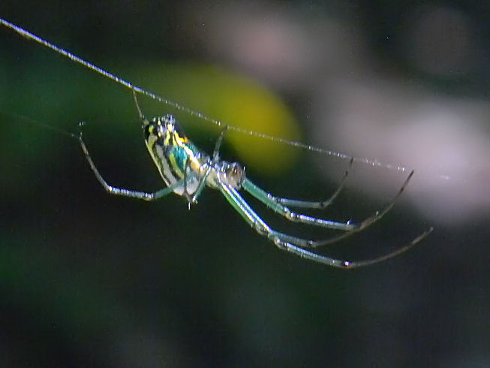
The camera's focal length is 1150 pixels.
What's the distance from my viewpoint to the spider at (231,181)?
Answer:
Somewhere near 72 millimeters.
